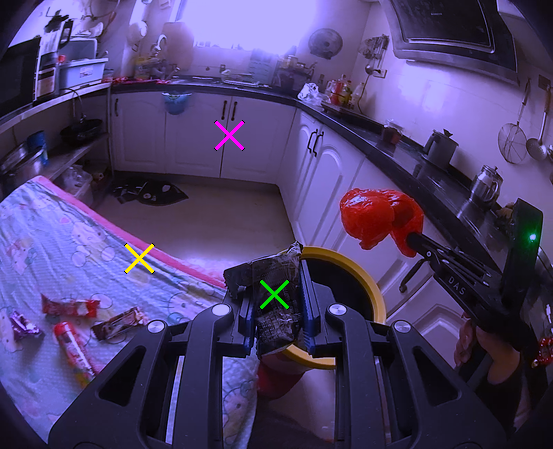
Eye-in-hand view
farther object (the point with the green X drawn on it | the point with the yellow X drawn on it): the point with the yellow X drawn on it
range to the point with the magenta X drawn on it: 1.288 meters
